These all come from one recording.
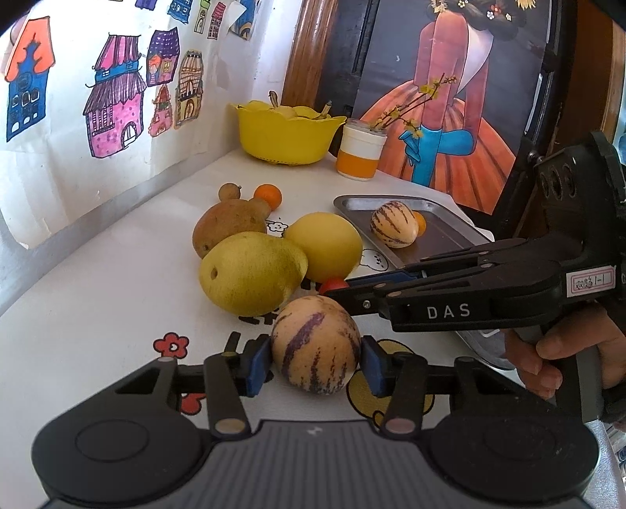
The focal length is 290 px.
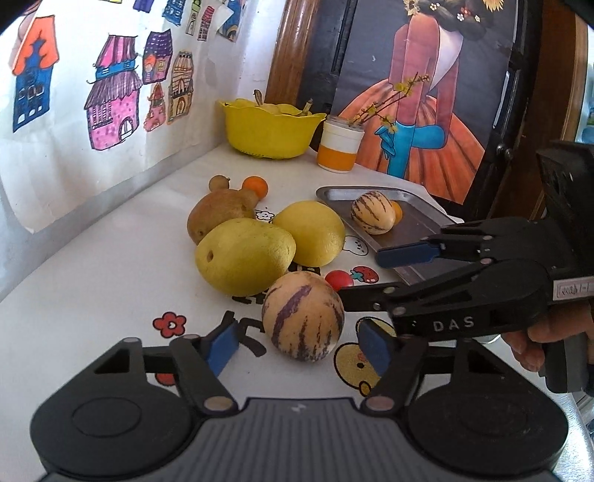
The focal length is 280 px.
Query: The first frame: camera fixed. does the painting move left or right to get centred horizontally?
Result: right
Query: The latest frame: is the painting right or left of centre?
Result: left
